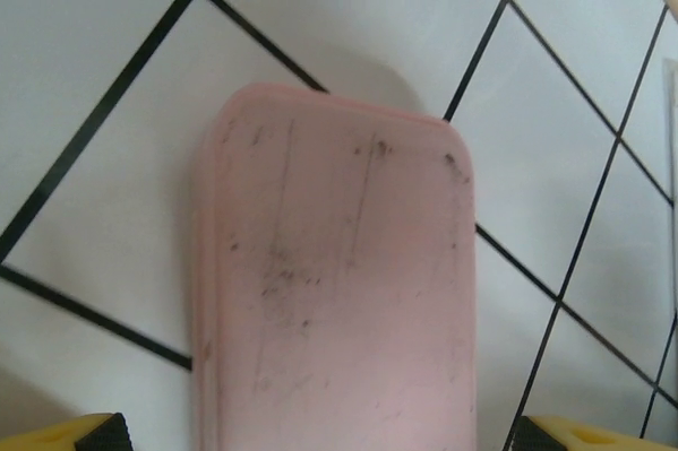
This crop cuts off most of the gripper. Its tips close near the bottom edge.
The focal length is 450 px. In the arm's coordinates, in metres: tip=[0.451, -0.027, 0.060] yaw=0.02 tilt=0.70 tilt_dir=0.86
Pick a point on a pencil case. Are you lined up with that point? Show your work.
Pencil case: at (334, 328)
Where the gripper would land if lowered vertically: (277, 411)
Error right in the picture ~ 0.016 m
Error up in the picture ~ 0.021 m
Picture right, in the arm's axes = (cos(yaw), sin(yaw)) = (cos(0.02), sin(0.02)) = (1.000, 0.020)
Picture up, in the arm's axes = (-sin(yaw), cos(yaw)) = (-0.020, 1.000)
Move = error right * picture right + error up * picture up = 0.016 * (1.000, 0.020) + 0.021 * (-0.020, 1.000) = (0.016, 0.021) m
Target = tip + move = (0.451, -0.027) + (0.016, 0.021) = (0.467, -0.006) m
Length of the move = sqrt(0.016**2 + 0.021**2) = 0.026 m
Lined up (within 0.02 m)? 0.026 >= 0.02, so no
